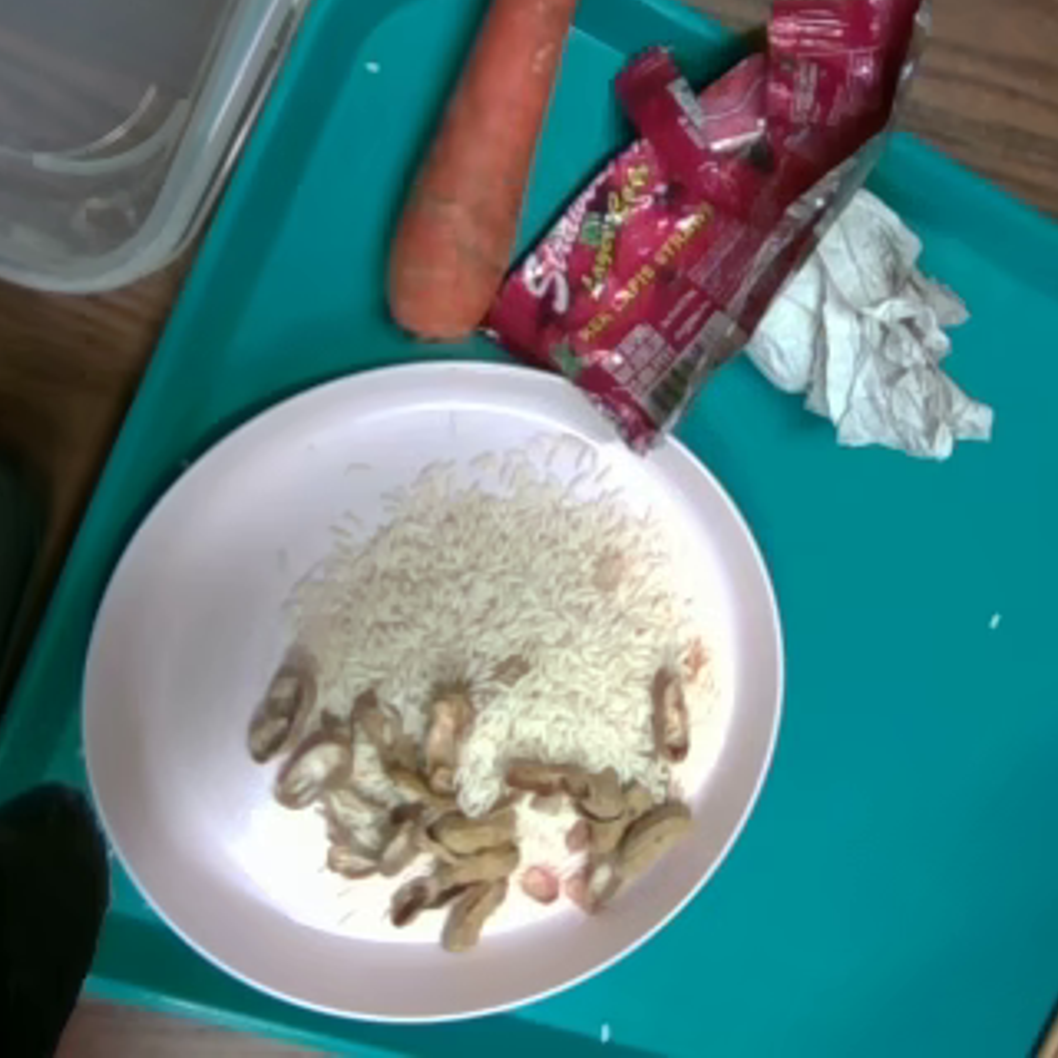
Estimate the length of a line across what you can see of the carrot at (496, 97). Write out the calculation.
Actual size ≈ 2.1 cm
Edges: (457, 87), (543, 111)
Size in pixels = √((543 - 457)² + (111 - 87)²) = 89 px
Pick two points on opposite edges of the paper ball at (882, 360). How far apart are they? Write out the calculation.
Actual size ≈ 4.7 cm
Edges: (830, 422), (944, 289)
Size in pixels = √((944 - 830)² + (422 - 289)²) = 175 px
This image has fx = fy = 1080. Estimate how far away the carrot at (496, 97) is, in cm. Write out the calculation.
Distance from the camera = focal length · actual size / size in pixels = 1080 · 2.1 / 89 = 25.5 cm
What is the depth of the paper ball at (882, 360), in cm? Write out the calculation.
Distance from the camera = focal length · actual size / size in pixels = 1080 · 4.7 / 175 = 29.0 cm
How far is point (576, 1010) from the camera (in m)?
0.335
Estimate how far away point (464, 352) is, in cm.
29.1
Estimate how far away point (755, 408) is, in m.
0.317
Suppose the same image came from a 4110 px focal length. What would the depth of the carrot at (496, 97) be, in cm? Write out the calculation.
Distance from the camera = focal length · actual size / size in pixels = 4110 · 2.1 / 89 = 97.0 cm
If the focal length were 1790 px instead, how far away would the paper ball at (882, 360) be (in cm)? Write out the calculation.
Distance from the camera = focal length · actual size / size in pixels = 1790 · 4.7 / 175 = 48.1 cm
